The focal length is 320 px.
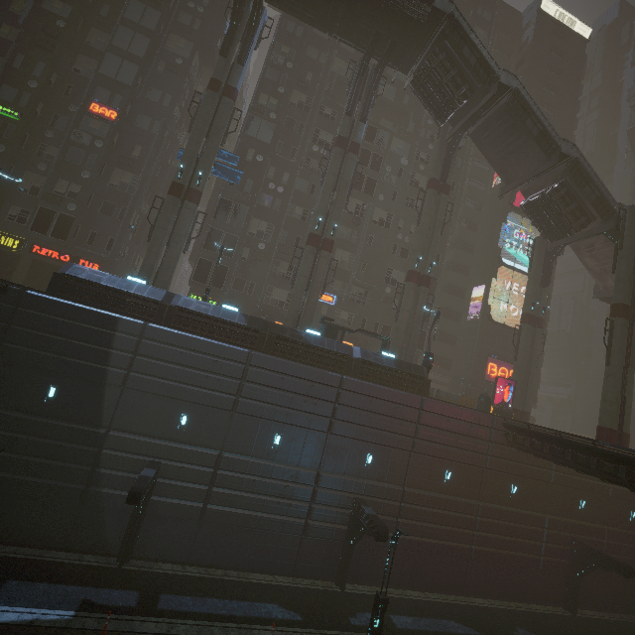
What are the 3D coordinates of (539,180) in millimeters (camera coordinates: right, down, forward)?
(19360, -11997, 27719)

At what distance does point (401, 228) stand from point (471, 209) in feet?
40.2

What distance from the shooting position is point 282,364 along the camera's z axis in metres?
19.4

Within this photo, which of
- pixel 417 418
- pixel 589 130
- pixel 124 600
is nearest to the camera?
pixel 124 600

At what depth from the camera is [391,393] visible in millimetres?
21078

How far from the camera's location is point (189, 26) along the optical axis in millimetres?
31438

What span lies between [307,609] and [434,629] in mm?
7252

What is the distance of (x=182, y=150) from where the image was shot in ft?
80.6

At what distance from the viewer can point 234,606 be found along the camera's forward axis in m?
15.2

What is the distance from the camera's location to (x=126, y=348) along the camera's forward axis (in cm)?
1728

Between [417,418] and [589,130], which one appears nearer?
[417,418]

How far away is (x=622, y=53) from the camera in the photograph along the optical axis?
65125mm

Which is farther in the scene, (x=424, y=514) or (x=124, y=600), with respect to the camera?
(x=424, y=514)

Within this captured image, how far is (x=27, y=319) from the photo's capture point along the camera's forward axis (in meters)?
16.2

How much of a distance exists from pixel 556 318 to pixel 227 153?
202ft

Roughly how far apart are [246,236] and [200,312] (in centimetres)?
1397

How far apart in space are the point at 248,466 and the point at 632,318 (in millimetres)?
28560

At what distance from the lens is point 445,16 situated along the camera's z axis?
23297mm

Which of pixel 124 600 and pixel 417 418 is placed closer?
pixel 124 600

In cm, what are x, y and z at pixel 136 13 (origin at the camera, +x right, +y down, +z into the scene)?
(-1649, -2769, 2891)

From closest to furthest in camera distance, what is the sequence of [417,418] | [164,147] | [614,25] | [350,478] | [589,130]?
[350,478], [417,418], [164,147], [589,130], [614,25]

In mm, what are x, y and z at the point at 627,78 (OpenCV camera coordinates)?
(60944, -46902, 62406)

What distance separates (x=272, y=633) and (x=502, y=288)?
37.0 m
